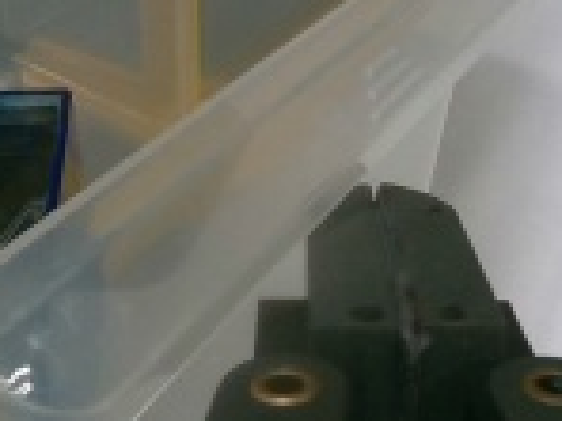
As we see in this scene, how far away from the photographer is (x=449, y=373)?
6.9cm

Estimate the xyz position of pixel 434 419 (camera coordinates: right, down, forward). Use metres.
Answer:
(0.013, 0.018, 0.069)

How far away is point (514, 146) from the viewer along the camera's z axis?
26.0 cm

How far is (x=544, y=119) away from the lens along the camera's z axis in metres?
0.272

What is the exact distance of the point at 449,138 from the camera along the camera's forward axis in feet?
0.857

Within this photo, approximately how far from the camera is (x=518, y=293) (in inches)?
8.38

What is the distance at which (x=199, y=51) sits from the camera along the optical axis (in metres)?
0.202

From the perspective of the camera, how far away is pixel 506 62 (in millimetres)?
298

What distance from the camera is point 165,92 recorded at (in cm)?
20.8

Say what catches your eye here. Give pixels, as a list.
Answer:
- clear drawer (58, 130)

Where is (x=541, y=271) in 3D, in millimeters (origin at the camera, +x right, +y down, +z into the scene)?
(70, 16, 220)
